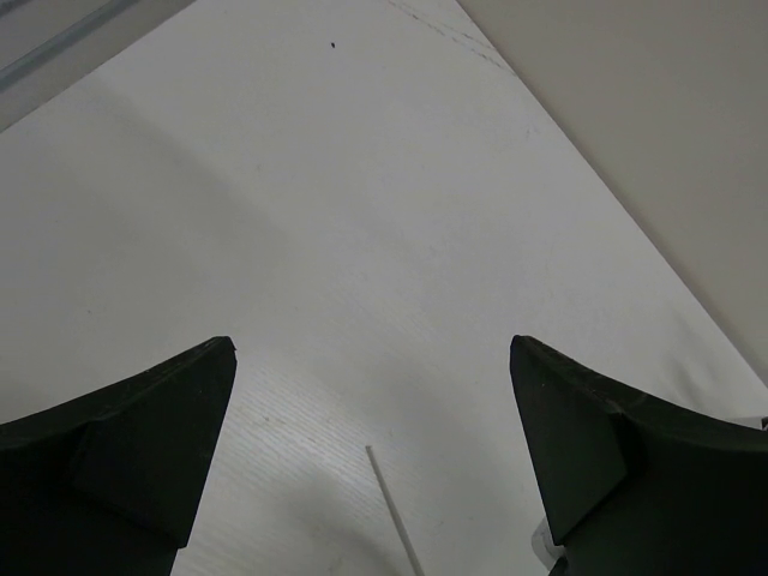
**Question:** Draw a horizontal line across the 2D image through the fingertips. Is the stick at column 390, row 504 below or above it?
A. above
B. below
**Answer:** B.

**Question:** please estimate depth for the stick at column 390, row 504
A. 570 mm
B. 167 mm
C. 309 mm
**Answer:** C.

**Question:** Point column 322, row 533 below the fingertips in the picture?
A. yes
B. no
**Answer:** A.

